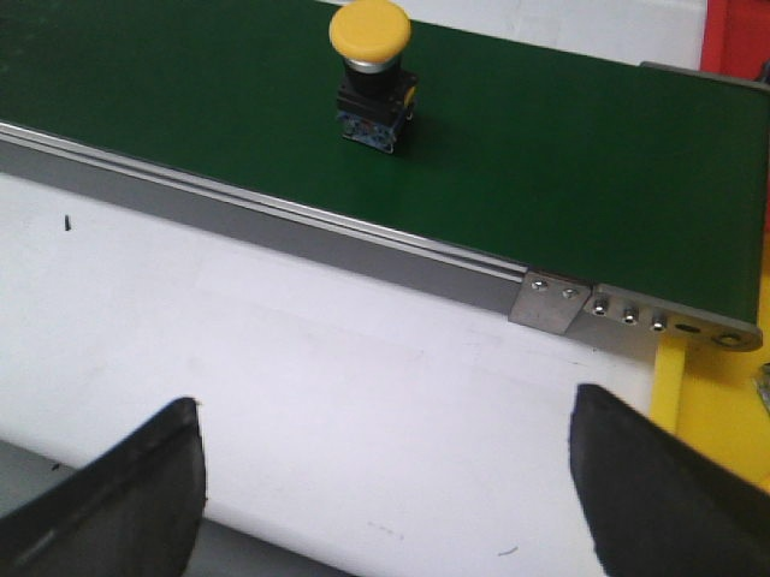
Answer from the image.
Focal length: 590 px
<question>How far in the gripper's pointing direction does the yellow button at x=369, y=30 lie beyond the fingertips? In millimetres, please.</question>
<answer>about 202 mm</answer>
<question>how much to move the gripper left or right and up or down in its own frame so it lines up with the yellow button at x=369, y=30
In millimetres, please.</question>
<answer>left: 10 mm, then up: 80 mm</answer>
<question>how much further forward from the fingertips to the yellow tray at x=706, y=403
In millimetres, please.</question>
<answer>about 191 mm</answer>
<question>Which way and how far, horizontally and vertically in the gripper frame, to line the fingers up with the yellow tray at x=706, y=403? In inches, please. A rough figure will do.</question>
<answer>right: 7 in, then down: 4 in</answer>
